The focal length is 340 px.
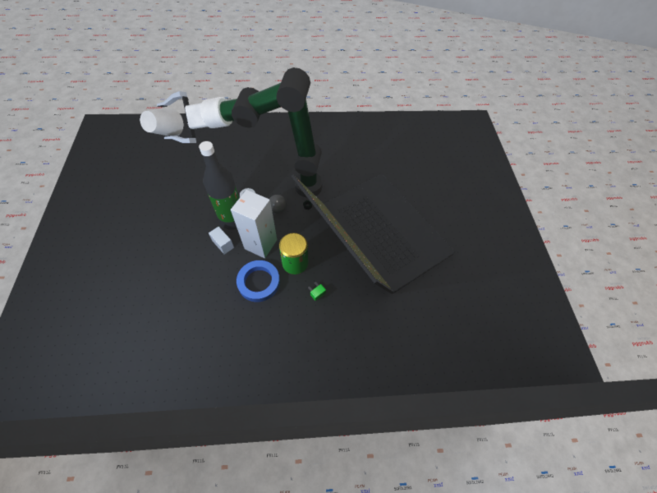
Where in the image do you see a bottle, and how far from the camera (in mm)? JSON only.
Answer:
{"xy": [219, 186], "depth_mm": 871}

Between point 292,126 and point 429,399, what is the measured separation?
0.749 meters

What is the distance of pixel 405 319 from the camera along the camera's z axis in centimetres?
91.9

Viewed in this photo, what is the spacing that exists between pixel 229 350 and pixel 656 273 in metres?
2.253

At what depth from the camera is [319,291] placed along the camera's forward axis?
0.922m

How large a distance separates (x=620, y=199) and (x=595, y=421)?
1.371 meters

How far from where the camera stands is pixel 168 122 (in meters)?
0.973

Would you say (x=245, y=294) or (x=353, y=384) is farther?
(x=245, y=294)

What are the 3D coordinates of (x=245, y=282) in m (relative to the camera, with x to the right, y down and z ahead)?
(-0.231, 0.099, 0.951)

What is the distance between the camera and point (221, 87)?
2473 mm

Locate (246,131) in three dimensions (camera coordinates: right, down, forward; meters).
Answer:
(-0.296, -0.418, 1.245)

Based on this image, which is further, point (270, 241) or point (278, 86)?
point (270, 241)

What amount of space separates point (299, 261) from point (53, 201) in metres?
0.808

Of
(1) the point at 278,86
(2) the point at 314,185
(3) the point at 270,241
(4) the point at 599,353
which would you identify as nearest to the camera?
(1) the point at 278,86

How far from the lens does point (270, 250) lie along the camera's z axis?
1.007 metres

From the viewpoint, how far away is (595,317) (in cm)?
171.5

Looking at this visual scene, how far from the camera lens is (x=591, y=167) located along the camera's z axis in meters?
2.224

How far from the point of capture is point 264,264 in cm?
95.6

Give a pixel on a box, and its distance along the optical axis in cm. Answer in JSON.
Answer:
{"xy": [254, 223], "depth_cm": 83.3}
